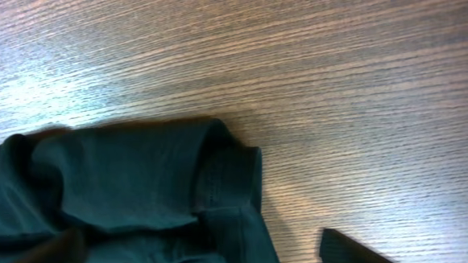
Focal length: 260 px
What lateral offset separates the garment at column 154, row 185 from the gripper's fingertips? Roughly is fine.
left by 3 centimetres
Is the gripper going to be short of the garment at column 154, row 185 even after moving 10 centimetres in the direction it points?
no
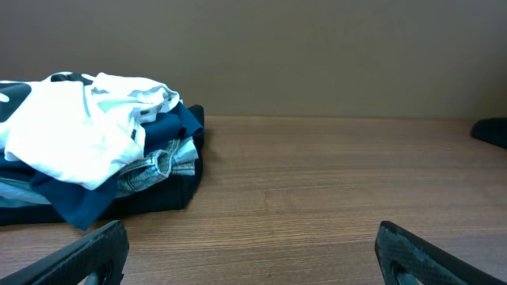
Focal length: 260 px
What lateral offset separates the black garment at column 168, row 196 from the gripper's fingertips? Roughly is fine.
left by 11 centimetres
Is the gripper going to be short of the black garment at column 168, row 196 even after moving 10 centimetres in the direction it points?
yes
